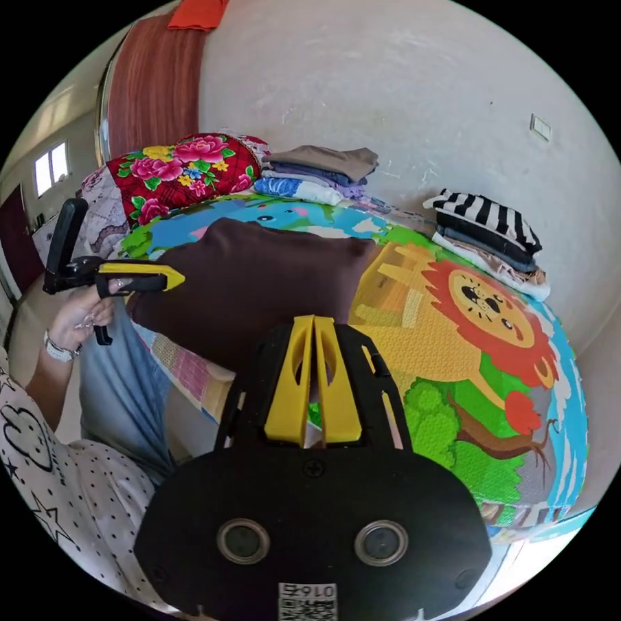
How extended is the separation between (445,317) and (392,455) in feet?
1.188

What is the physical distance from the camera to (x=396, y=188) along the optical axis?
90.4 centimetres

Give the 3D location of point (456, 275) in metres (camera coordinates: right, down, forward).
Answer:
(0.410, -0.103, 0.450)

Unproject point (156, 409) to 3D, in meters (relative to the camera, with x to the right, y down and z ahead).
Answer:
(-0.441, 0.272, 0.405)

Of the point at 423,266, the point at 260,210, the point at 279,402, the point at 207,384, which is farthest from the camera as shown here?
the point at 260,210

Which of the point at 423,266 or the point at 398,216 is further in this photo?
the point at 398,216

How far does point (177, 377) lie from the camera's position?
0.936 feet

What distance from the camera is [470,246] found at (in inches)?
21.19

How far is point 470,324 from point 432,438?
0.255 metres

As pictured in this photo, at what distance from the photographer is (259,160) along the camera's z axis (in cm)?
95.6

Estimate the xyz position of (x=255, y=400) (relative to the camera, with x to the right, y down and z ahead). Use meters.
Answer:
(-0.021, 0.034, 0.067)

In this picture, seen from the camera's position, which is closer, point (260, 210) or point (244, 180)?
point (260, 210)

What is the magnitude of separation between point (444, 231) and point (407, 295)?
461 mm

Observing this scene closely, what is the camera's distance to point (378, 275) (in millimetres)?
404

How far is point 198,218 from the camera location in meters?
0.620

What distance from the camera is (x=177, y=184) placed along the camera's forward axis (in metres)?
0.651

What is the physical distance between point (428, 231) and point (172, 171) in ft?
4.010

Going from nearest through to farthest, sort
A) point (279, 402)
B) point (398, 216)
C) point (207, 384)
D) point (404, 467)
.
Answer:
point (404, 467), point (279, 402), point (207, 384), point (398, 216)

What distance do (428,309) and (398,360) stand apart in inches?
5.99

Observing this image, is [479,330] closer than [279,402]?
No

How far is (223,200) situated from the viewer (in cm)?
79.1

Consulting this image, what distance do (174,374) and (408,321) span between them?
0.426 meters

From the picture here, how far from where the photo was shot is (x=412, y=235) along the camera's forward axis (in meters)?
0.639
